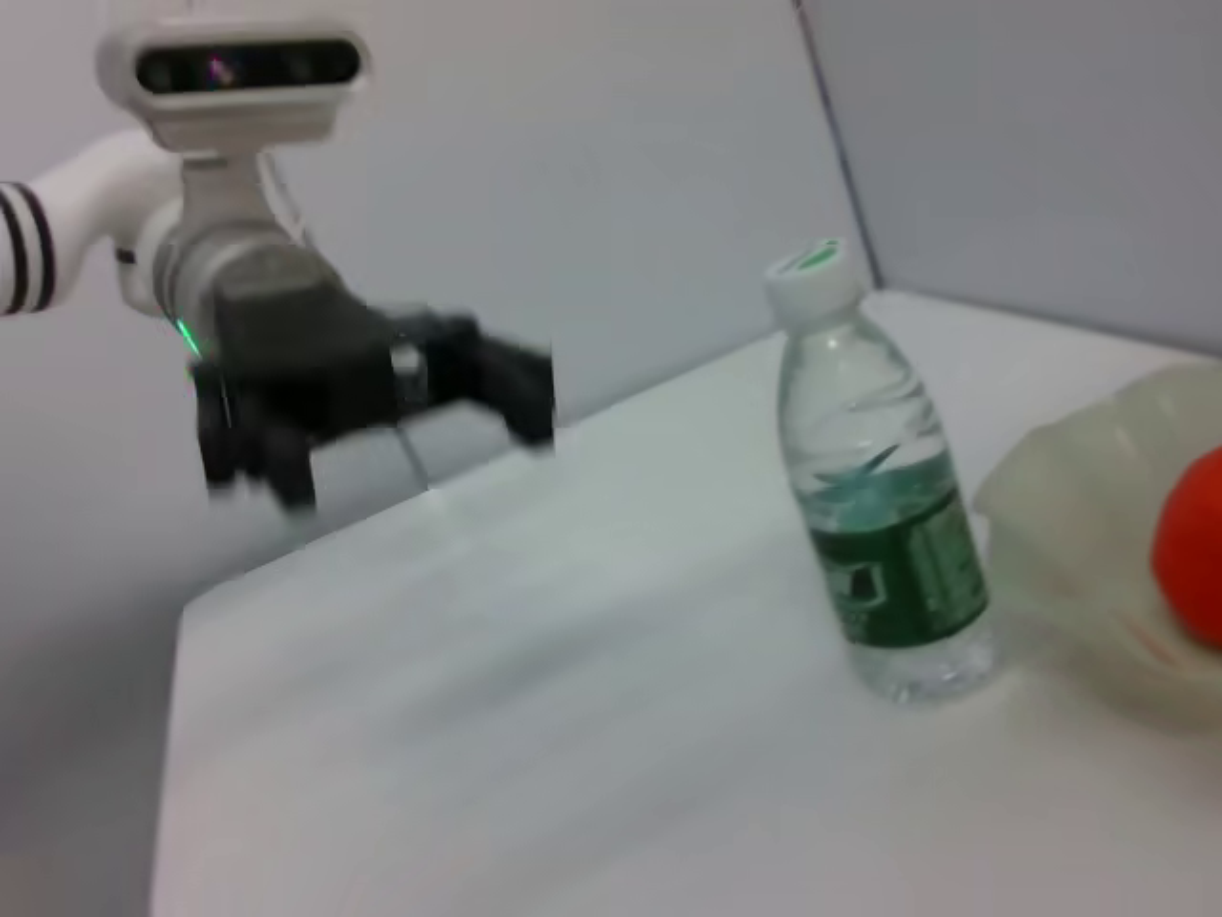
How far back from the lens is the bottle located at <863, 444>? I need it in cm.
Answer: 40.9 cm
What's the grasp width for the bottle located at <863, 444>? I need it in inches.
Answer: 2.2 in
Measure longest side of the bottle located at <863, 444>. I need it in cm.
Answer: 17.7 cm
